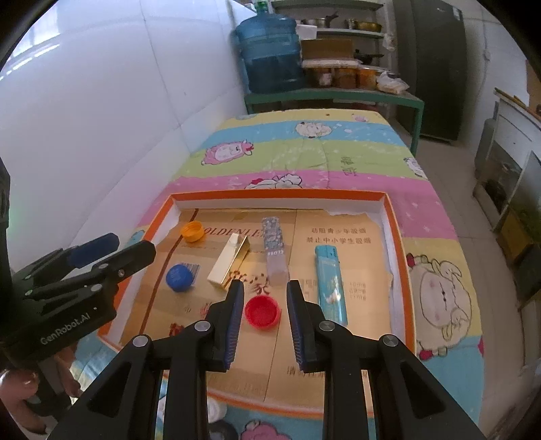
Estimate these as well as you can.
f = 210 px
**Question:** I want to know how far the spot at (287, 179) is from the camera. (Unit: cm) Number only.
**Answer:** 31.5

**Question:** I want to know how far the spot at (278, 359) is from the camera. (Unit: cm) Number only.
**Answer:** 15.4

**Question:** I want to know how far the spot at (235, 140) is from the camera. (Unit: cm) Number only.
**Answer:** 46.8

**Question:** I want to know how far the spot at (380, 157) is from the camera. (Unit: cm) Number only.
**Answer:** 32.9

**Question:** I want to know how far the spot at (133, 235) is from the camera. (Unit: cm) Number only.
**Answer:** 30.1

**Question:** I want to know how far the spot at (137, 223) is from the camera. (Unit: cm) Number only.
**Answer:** 33.3

